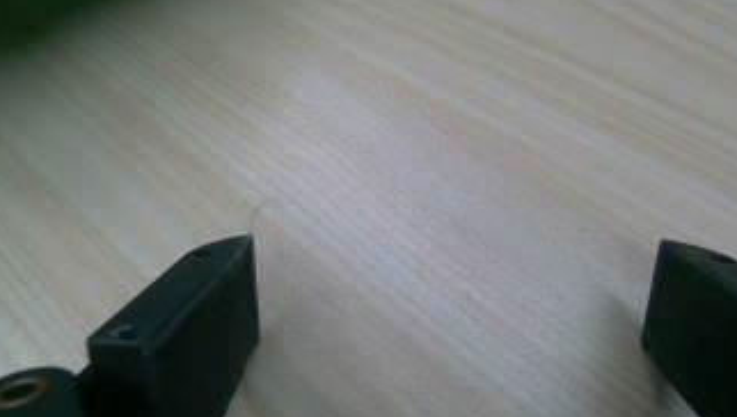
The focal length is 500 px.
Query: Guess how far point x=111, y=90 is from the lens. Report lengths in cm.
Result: 14.4 cm
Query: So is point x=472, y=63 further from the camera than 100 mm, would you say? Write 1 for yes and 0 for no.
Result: 1
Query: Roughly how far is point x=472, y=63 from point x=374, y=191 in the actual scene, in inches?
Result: 2.0 in
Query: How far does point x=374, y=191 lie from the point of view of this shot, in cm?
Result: 12.1 cm
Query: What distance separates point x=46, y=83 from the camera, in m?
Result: 0.147 m
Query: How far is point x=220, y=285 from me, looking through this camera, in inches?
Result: 2.9 in
